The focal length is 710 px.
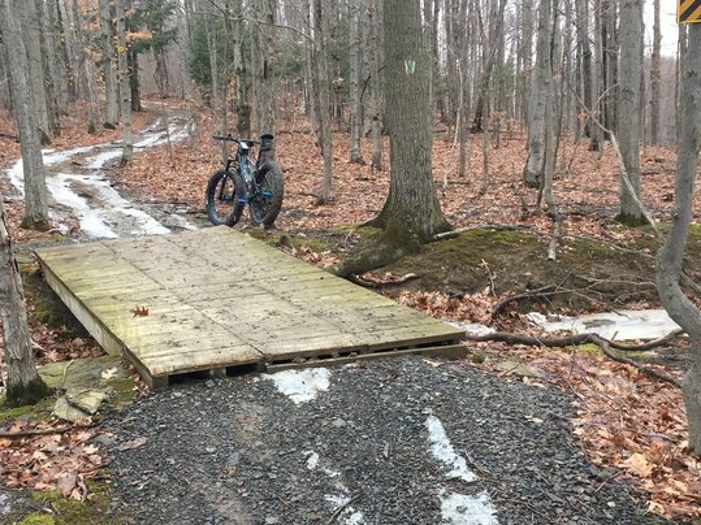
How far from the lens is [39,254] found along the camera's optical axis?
29.3ft

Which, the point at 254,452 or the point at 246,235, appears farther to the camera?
the point at 246,235

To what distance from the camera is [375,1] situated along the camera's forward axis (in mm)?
24384

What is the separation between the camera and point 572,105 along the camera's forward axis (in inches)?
1109

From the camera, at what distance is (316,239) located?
10.4 metres

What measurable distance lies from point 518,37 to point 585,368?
22510 mm

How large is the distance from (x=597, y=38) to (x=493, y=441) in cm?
2635

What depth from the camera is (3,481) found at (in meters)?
4.02

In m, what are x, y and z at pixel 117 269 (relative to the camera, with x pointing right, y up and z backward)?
(-2.75, -0.08, -8.18)

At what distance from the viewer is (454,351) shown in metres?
6.09

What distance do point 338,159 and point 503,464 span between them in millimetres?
18338

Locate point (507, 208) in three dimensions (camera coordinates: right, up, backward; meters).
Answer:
(2.82, 0.96, -12.97)

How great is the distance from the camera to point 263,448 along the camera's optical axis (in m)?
4.37

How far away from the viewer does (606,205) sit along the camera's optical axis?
13.4 metres

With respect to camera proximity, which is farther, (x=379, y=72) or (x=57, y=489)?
(x=379, y=72)

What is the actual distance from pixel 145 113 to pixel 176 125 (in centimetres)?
794

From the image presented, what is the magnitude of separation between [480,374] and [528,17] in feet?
66.3

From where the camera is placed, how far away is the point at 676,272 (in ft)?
13.3

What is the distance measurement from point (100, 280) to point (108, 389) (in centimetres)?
276

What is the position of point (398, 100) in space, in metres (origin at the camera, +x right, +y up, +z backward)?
(0.60, 2.04, -9.08)

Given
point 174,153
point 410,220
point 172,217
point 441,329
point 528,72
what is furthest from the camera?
point 528,72

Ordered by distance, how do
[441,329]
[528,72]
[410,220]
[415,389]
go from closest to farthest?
[415,389] → [441,329] → [410,220] → [528,72]
